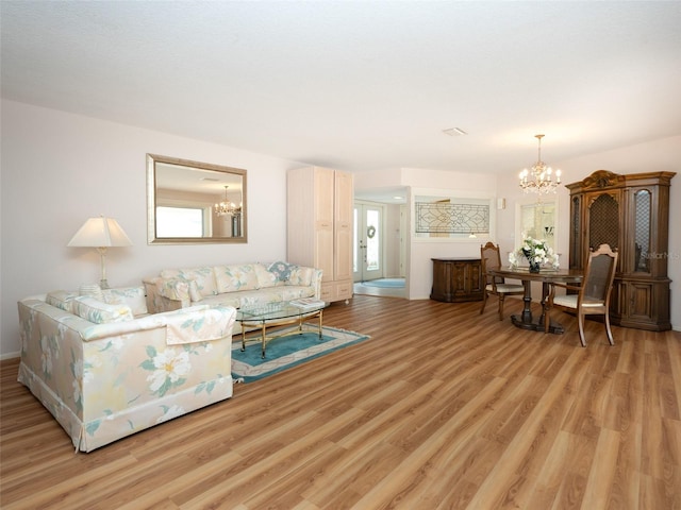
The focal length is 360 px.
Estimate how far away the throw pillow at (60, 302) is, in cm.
260.1
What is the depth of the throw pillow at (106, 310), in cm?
213.7
